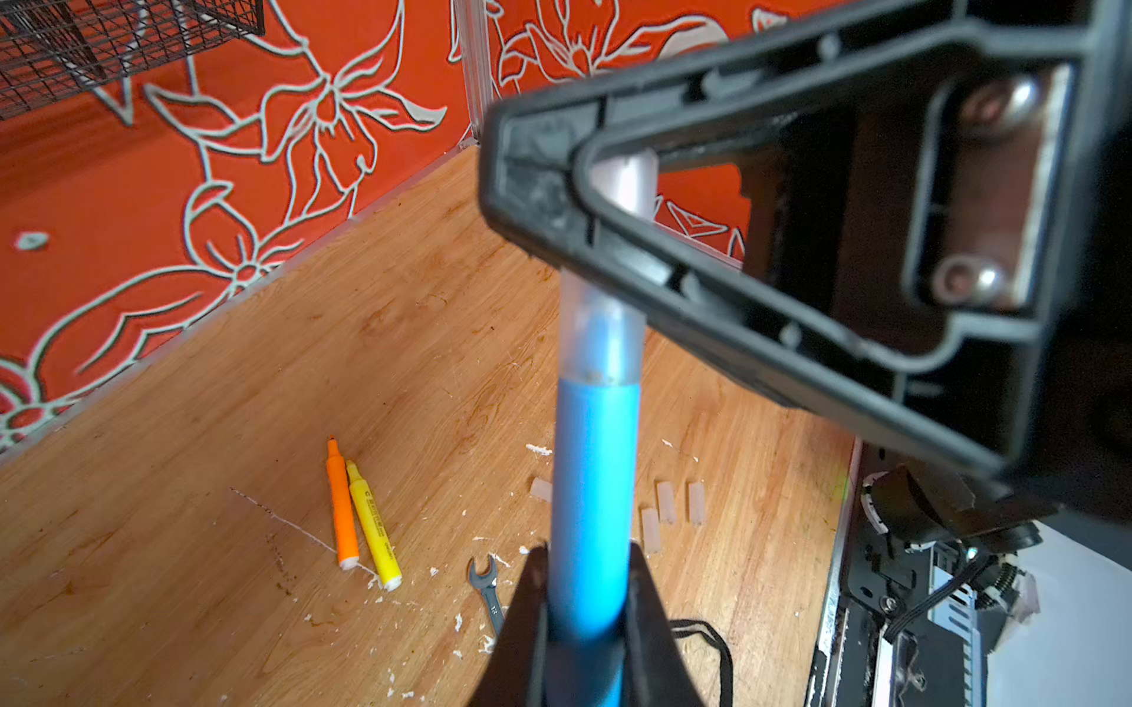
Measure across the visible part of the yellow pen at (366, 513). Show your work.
True size ~ 12.3 cm
Edges: (347, 460), (395, 589)
Size in the image = sqrt((395 - 347)**2 + (589 - 460)**2) = 138 px
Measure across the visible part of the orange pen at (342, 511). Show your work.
True size ~ 12.0 cm
Edges: (333, 437), (350, 568)
Size in the image = sqrt((350 - 333)**2 + (568 - 437)**2) = 132 px
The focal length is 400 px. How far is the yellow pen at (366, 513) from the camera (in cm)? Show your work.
Depth = focal length * true size / size in the image = 400 * 12.3 / 138 = 35.7 cm
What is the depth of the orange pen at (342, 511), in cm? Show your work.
Depth = focal length * true size / size in the image = 400 * 12.0 / 132 = 36.4 cm
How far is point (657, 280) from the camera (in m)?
0.060
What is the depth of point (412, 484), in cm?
39.2
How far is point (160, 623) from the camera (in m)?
0.319
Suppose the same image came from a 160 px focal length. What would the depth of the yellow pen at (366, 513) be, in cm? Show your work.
Depth = focal length * true size / size in the image = 160 * 12.3 / 138 = 14.3 cm
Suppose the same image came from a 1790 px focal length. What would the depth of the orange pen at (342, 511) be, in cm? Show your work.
Depth = focal length * true size / size in the image = 1790 * 12.0 / 132 = 162.7 cm
